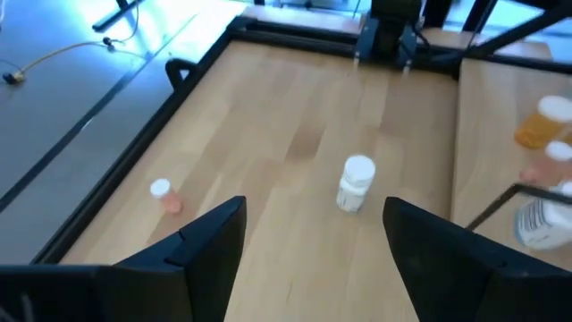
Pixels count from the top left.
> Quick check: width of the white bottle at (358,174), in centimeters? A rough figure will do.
4 cm or so.
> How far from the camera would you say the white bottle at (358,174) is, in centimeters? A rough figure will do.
I'd estimate 37 cm.
